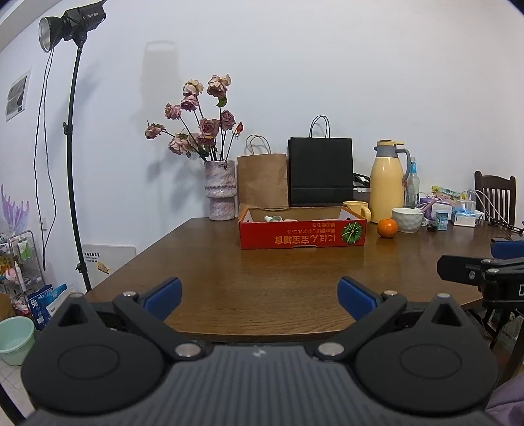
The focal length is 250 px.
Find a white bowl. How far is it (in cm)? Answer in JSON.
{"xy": [408, 219], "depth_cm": 67.9}
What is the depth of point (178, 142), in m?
0.825
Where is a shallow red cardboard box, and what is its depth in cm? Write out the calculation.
Location: (319, 226)
Endpoints: (239, 228), (366, 226)
Size in pixels = sqrt((366 - 239)**2 + (228 - 226)**2) = 127 px
Physical size ~ 32.6 cm
Depth = focal length * physical size / size in pixels = 250 * 32.6 / 127 = 64.2 cm
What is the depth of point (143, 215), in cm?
111.9
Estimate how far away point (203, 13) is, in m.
0.899
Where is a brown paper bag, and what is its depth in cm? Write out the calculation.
Location: (262, 173)
Endpoints: (237, 172), (286, 170)
Size in pixels = sqrt((286 - 237)**2 + (172 - 170)**2) = 49 px
Physical size ~ 21.0 cm
Depth = focal length * physical size / size in pixels = 250 * 21.0 / 49 = 107.1 cm
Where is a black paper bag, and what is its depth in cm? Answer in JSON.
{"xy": [321, 163], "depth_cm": 92.6}
